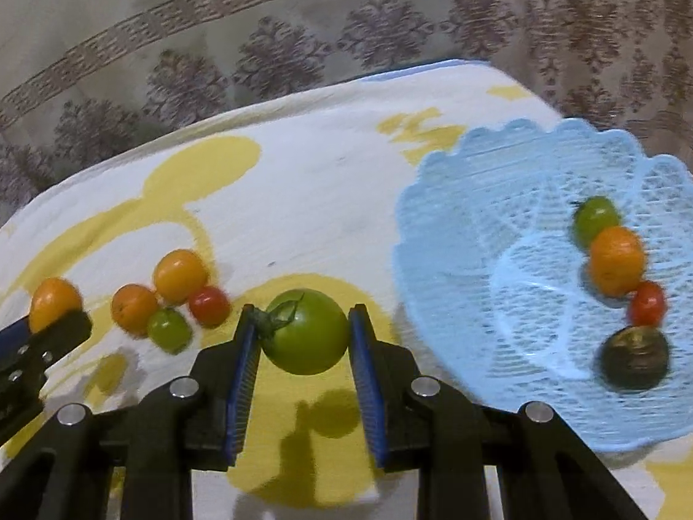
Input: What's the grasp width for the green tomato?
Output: I'd estimate 29 mm.
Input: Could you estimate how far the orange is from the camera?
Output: Somewhere near 173 mm.
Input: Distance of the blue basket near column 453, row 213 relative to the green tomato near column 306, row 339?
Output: Somewhere around 140 mm.
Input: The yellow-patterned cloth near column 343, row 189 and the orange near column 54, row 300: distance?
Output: My estimate is 231 mm.
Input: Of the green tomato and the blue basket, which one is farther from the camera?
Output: That would be the blue basket.
